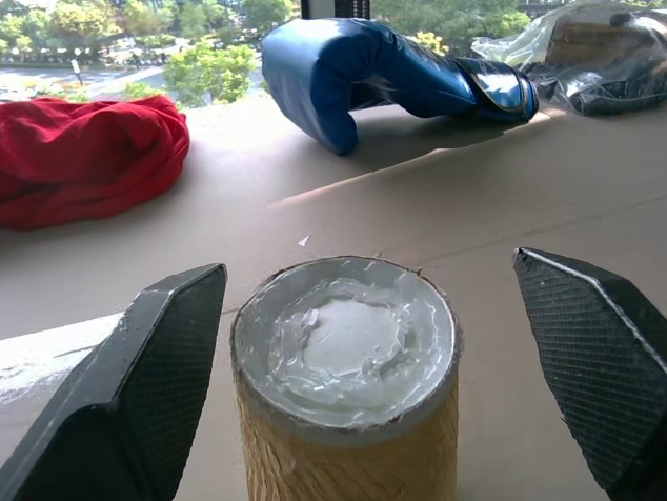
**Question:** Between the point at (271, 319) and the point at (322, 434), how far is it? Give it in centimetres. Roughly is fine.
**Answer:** 3 centimetres

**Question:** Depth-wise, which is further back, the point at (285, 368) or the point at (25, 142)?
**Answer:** the point at (25, 142)

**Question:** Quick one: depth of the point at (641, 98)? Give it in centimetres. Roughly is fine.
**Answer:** 46 centimetres

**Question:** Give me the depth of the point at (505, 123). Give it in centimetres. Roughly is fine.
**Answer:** 46 centimetres

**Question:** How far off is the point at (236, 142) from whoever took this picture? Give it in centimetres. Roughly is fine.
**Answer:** 46 centimetres

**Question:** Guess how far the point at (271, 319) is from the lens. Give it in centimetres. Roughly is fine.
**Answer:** 10 centimetres

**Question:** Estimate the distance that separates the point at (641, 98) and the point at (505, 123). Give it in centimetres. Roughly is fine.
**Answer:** 16 centimetres

